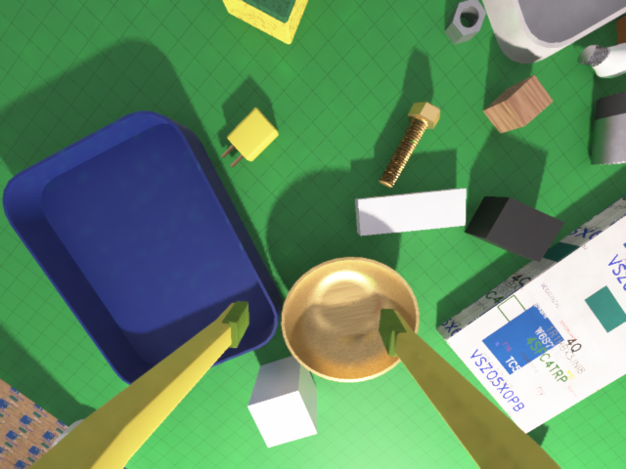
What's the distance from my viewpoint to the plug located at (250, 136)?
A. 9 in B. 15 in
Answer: A
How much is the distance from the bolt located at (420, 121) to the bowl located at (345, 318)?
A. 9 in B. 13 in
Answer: A
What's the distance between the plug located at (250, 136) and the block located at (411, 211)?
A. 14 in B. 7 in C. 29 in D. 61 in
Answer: B
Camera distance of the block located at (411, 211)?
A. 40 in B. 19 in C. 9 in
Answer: C
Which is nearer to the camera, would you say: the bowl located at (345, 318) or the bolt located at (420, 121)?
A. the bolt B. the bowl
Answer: A
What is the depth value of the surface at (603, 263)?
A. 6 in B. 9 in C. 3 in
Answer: B
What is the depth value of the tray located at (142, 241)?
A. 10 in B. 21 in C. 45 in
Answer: A
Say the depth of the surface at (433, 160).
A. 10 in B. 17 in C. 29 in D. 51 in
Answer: A
